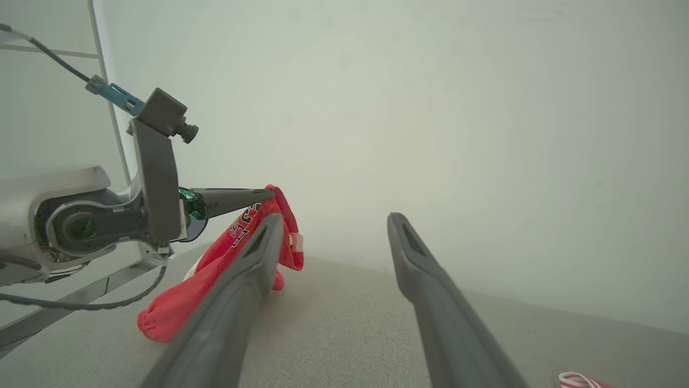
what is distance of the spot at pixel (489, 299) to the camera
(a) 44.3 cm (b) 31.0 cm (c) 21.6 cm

a

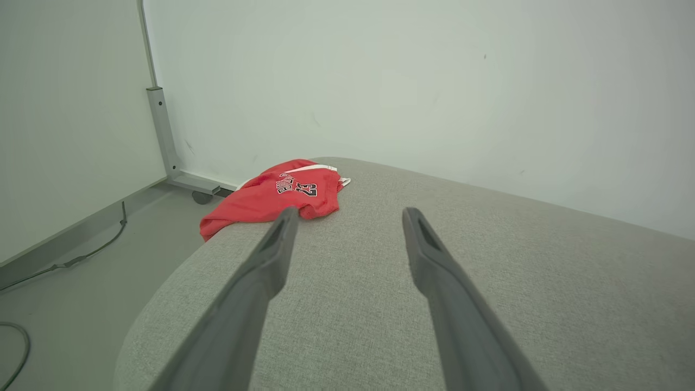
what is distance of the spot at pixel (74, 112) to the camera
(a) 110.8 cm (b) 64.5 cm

b

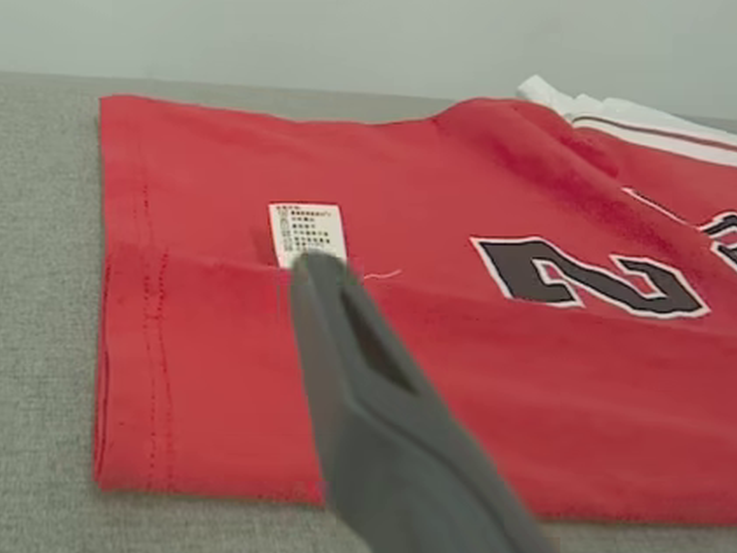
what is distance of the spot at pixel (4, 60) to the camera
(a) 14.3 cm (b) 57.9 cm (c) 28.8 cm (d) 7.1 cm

b

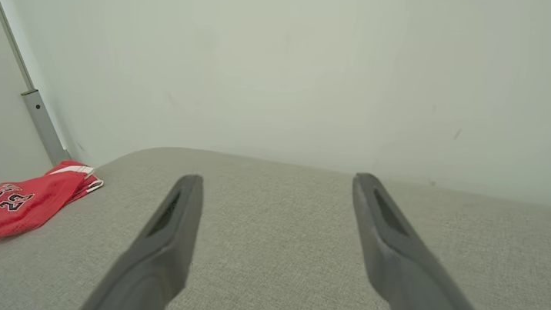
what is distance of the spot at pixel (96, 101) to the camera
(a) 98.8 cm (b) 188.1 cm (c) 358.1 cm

a

